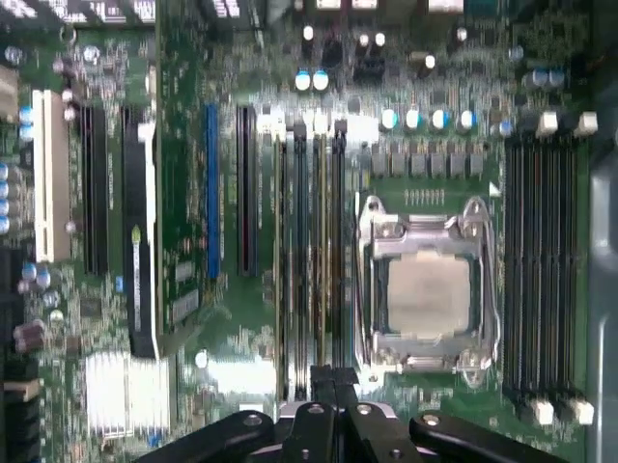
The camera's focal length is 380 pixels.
At what distance from the camera does point column 560, row 28 appear? Tell me briefly. Answer: Point column 560, row 28 sits 206 mm from the camera.
Of the processor socket @ column 427, row 290 and point column 209, row 432, which sits deeper in the scene? Answer in a sentence. Answer: Of the processor socket @ column 427, row 290 and point column 209, row 432, the camera is farther from the processor socket @ column 427, row 290.
How far away from the viewer does the motherboard @ column 194, row 193 sit? Answer in a sentence. Answer: The distance between the camera and the motherboard @ column 194, row 193 comes out to 174 mm.
What's the depth of point column 154, row 258 in this frame? Answer in a sentence. Answer: The camera is separated from point column 154, row 258 by 138 mm.
please estimate depth for point column 69, row 303
Answer in a sentence. Answer: Measured from the camera, point column 69, row 303 is 208 mm away.
I want the one farther from the camera, point column 484, row 199 or point column 163, row 63. Answer in a sentence. Answer: As for point column 484, row 199 and point column 163, row 63, the farther away is point column 484, row 199.
